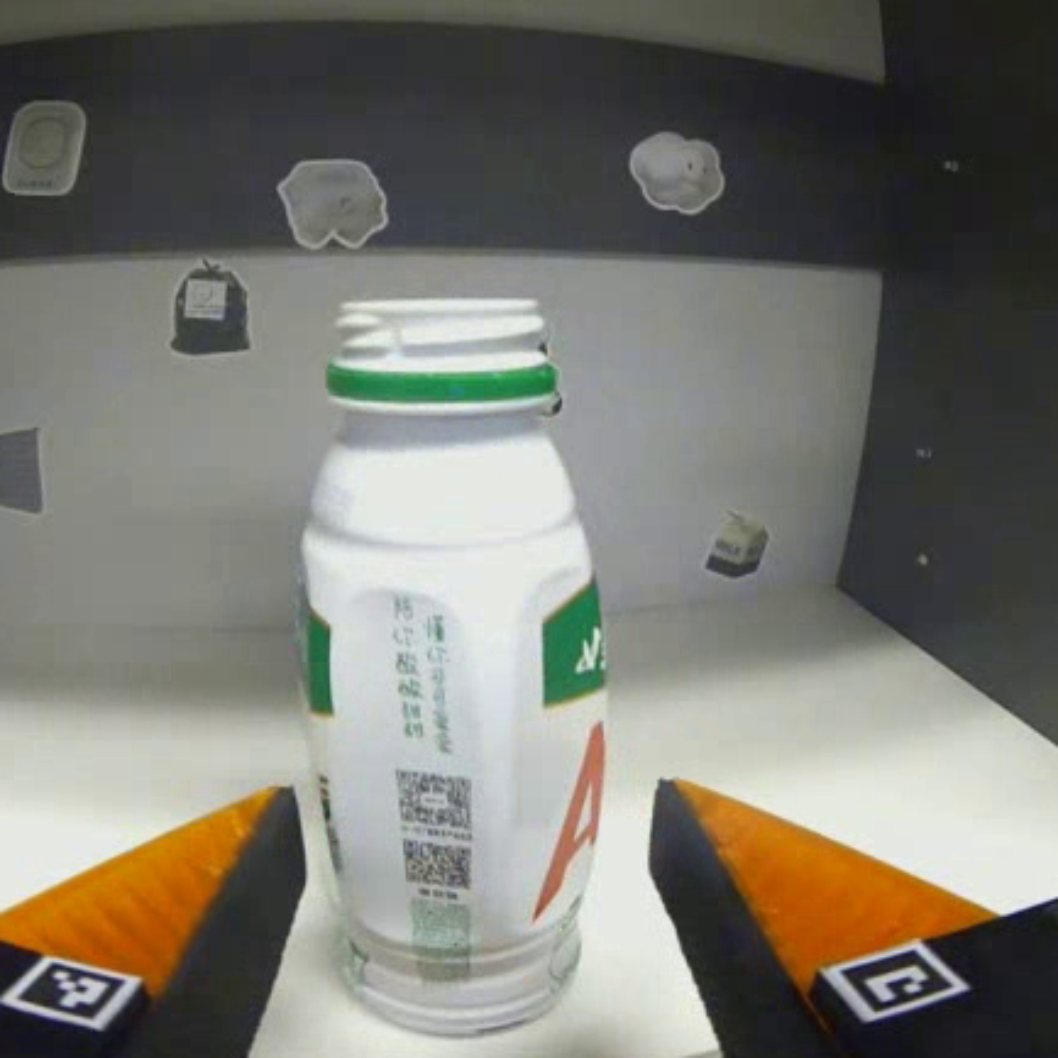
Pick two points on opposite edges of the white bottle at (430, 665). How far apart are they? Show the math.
Physical size ≈ 4.7 cm
Opposite edges: (304, 668), (605, 663)
Size in the image = sqrt((605 - 304)^2 + (668 - 663)^2) = 301 px
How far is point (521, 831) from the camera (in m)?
0.11
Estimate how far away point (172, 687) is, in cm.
32.3
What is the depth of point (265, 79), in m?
0.32
